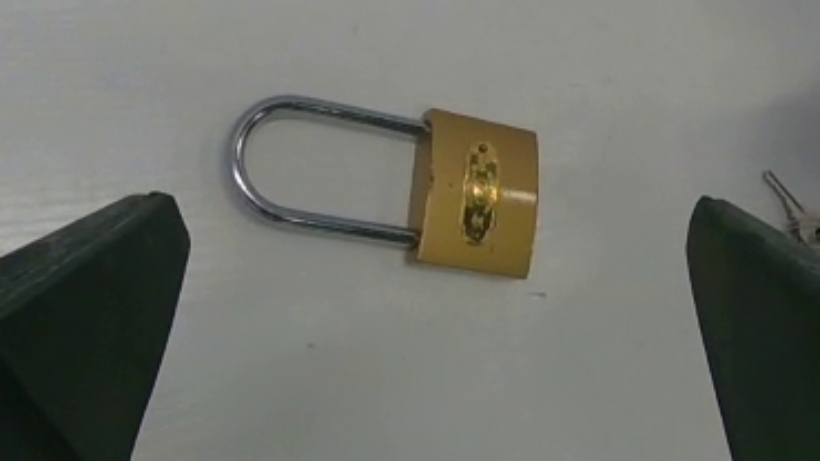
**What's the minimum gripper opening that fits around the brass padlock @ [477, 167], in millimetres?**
45 millimetres

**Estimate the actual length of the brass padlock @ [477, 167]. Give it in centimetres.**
11.0 centimetres

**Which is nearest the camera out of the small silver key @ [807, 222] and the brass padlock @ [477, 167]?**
the brass padlock

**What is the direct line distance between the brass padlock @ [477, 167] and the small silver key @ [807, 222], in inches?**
7.1 inches

